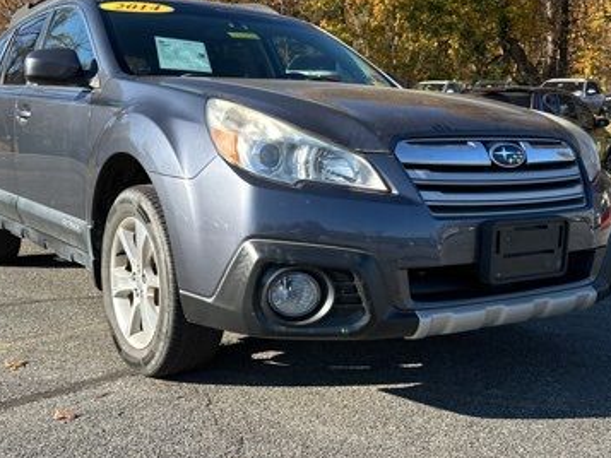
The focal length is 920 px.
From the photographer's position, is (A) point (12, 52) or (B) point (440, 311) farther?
(A) point (12, 52)

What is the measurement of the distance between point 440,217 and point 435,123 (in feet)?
1.41

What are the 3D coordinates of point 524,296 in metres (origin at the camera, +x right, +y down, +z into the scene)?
(0.86, 0.27, 3.63)

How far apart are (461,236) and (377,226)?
13.8 inches

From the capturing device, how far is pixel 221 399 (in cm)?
375

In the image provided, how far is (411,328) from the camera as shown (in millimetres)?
3376

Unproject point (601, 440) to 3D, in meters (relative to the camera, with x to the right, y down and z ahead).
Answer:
(1.09, 0.78, 3.38)

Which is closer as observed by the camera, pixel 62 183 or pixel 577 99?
pixel 62 183

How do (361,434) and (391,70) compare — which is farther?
(391,70)

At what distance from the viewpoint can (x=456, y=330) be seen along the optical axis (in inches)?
136

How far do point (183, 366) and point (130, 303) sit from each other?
455mm

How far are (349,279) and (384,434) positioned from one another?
23.4 inches

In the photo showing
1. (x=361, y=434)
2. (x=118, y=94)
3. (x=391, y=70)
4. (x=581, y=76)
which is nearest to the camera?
(x=361, y=434)

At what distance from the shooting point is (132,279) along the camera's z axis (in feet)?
13.4

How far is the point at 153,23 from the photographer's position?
16.0 ft

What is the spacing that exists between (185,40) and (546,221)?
2.20 m

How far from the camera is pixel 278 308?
11.1ft

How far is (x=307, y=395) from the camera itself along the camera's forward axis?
383 cm

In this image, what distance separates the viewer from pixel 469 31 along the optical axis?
2462 cm

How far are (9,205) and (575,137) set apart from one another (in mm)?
3416

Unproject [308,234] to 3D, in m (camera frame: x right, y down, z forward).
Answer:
(0.01, 0.02, 3.32)

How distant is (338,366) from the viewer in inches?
166

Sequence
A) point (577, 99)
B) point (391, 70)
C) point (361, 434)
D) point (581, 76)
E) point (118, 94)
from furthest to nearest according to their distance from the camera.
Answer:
point (581, 76), point (391, 70), point (577, 99), point (118, 94), point (361, 434)
